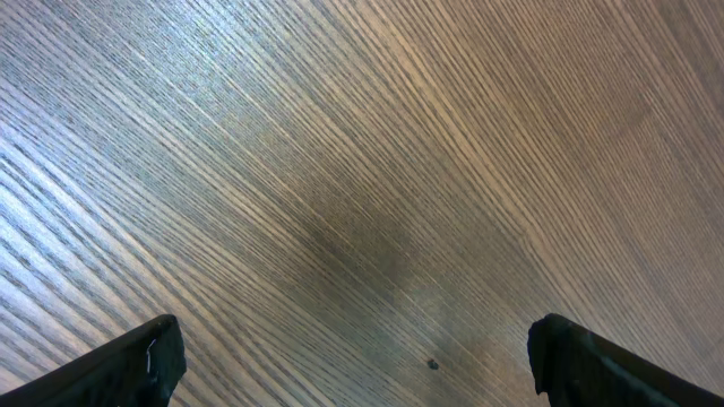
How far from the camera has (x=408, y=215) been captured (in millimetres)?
170

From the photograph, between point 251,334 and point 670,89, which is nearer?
point 251,334

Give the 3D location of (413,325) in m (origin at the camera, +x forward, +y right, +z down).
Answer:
(0.180, 0.025, 0.059)

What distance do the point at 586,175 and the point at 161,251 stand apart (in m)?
0.20

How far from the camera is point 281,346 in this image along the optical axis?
6.52 inches

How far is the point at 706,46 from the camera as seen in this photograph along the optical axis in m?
0.19

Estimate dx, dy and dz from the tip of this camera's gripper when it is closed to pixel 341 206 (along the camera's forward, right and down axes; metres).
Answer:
(0.066, -0.009, -0.033)

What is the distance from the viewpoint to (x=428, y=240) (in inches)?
6.87

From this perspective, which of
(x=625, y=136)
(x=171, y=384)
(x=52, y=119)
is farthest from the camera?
(x=625, y=136)

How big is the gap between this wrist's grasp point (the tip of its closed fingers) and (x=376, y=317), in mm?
82

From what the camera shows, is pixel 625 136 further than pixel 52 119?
Yes

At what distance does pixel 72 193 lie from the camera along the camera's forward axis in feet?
0.45

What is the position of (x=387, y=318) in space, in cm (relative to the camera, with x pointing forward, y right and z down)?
(17.6, 1.2, 5.5)

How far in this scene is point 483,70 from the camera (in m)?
0.17

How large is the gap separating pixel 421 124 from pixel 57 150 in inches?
5.60

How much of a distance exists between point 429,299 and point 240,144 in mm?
113

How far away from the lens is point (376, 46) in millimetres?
153

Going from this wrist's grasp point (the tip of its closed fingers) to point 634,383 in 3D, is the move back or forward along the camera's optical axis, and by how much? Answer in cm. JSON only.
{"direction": "back", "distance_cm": 3.1}

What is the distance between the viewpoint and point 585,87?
180 mm

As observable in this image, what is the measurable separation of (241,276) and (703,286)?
0.27 m

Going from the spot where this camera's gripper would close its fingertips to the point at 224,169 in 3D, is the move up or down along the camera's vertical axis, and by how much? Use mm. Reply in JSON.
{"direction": "up", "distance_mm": 48}

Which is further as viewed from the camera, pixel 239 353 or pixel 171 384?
pixel 239 353

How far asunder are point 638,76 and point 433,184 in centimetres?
12.4

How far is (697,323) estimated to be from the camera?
22.7 centimetres

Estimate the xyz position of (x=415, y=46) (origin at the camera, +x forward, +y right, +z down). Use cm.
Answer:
(15.7, 2.3, -6.8)

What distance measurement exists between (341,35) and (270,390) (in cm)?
15.9

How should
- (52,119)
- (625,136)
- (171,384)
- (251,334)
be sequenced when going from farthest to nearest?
(625,136)
(251,334)
(52,119)
(171,384)
